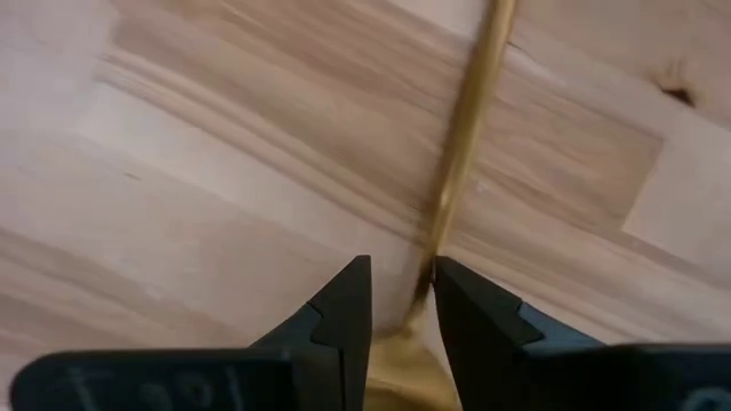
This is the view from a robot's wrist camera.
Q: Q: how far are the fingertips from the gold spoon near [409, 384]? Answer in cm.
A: around 4.0 cm
